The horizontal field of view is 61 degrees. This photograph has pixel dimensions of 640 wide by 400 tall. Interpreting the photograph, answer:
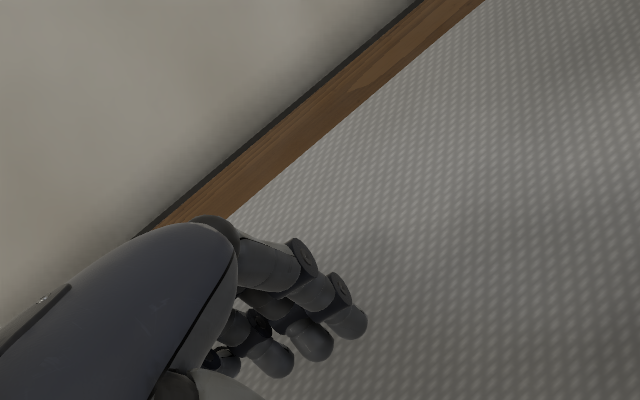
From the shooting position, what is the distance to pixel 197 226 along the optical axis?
134 millimetres

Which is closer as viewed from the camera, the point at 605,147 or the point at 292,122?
the point at 605,147

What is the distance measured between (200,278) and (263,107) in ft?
1.280

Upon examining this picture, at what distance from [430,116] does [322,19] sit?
0.171m

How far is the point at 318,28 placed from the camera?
48.5cm

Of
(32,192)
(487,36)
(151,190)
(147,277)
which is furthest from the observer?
(151,190)

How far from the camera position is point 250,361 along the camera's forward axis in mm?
304

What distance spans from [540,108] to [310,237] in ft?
0.526

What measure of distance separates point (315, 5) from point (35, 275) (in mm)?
331

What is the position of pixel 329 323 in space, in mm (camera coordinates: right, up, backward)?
(4, -46, -203)

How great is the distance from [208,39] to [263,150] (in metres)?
0.100

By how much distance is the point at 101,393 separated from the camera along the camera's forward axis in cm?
8.1

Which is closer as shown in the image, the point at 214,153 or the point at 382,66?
the point at 382,66

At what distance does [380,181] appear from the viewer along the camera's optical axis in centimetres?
35.1

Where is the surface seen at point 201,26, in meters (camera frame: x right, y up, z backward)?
(-0.095, 0.139, -0.436)

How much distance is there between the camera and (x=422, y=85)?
39.7cm

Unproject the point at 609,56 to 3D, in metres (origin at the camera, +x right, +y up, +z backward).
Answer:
(0.174, 0.086, -0.326)

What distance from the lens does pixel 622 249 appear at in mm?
243

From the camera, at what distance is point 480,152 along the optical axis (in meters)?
0.326

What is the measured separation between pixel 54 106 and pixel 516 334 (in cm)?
35.7

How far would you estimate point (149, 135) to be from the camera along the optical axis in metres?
0.453

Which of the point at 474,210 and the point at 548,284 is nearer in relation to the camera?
the point at 548,284

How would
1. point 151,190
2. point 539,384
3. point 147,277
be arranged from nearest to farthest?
point 147,277 < point 539,384 < point 151,190
